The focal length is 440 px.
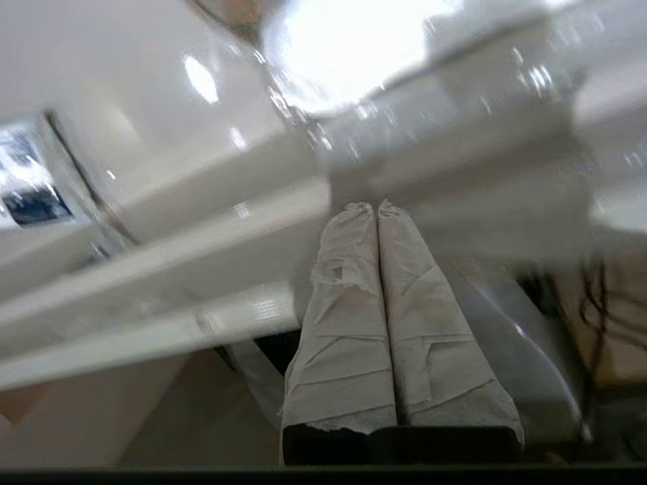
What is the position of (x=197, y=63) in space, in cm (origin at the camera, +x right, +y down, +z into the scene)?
(-9.8, -13.9, 33.8)

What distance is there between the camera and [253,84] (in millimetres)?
334

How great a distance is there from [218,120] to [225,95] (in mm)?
24

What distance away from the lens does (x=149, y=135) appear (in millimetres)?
391

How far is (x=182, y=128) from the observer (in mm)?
377

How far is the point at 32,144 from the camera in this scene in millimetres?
407

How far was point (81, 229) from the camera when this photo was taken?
0.46 m

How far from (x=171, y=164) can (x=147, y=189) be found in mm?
43

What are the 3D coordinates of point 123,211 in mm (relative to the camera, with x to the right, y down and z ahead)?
(-203, -32, 446)

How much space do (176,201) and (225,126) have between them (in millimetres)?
97

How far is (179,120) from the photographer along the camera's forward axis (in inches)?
14.68

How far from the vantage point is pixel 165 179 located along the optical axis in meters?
0.41

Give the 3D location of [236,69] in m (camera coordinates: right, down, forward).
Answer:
(-0.066, -0.132, 0.331)

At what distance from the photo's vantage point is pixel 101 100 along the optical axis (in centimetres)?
38.3

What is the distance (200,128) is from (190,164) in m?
0.04

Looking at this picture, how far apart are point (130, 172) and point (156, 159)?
36mm

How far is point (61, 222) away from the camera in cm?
45.8

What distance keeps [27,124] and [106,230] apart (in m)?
0.12
